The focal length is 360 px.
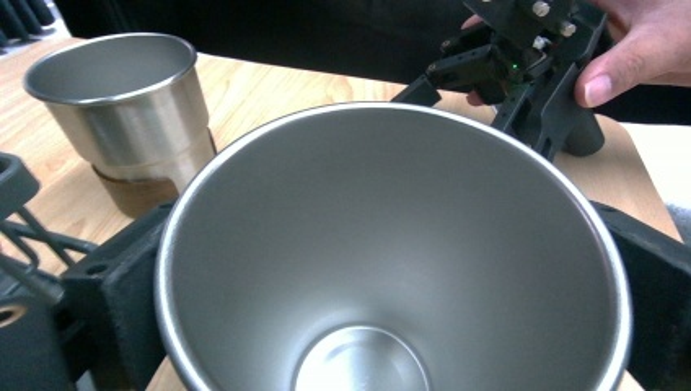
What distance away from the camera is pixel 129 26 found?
1143 mm

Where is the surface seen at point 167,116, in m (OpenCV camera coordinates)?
(-0.089, -0.039, 0.175)

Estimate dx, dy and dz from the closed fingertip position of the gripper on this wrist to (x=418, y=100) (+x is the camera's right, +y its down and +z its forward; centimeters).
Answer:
(4.3, -7.8, 14.6)

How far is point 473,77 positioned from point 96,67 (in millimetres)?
229

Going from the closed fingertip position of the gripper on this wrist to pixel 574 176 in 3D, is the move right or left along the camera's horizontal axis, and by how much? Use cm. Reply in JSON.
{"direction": "right", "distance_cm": 15.2}

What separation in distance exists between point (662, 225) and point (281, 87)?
0.997 ft

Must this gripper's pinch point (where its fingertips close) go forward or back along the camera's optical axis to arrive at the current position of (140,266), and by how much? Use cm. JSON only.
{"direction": "back", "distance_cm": 5.0}

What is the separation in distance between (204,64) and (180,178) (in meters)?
0.21

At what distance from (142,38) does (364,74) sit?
3.376ft

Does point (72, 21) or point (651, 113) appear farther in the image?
point (651, 113)

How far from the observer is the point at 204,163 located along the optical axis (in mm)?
211

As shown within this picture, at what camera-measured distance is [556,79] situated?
180mm

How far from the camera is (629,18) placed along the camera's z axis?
0.605ft

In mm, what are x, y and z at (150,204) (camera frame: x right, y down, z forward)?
(-112, 5, 202)

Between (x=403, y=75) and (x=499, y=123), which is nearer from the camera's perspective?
(x=499, y=123)

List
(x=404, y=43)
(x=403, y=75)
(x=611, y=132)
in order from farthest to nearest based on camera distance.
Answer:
(x=403, y=75)
(x=404, y=43)
(x=611, y=132)

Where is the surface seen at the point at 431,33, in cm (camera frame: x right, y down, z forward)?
(24.4, -46.4, 100.6)

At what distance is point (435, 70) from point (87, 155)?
222 millimetres

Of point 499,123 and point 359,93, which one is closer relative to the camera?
point 499,123

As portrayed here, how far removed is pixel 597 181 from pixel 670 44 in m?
0.10

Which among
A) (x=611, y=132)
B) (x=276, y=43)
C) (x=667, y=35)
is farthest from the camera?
(x=276, y=43)

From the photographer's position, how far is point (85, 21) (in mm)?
1086

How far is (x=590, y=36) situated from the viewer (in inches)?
6.95

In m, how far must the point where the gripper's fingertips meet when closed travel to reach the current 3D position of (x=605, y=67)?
0.15

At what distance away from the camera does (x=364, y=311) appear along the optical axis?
4.65 inches

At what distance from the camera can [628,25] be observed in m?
0.19

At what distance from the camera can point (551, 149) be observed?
7.23 inches
